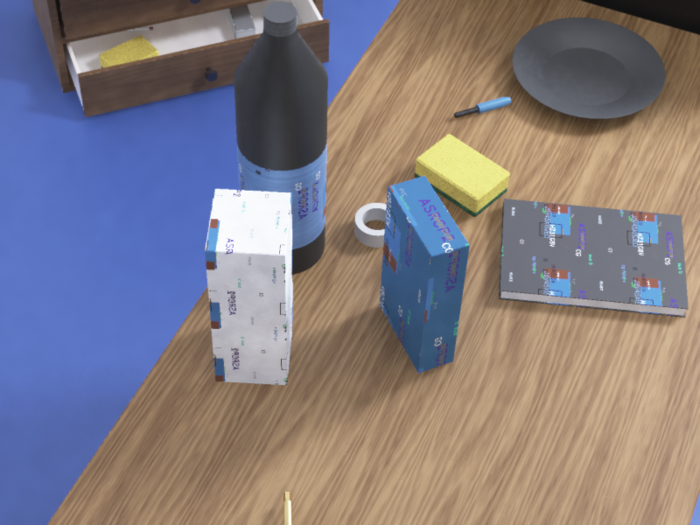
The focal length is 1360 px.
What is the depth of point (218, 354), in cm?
128.8
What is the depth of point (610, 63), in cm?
164.0
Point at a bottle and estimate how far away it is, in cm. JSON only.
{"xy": [285, 127], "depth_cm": 125.2}
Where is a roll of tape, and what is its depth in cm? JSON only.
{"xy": [366, 217], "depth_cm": 145.7}
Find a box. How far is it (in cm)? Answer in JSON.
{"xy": [250, 285], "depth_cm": 120.8}
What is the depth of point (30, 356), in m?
2.509
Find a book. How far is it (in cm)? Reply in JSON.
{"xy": [592, 258], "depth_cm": 142.0}
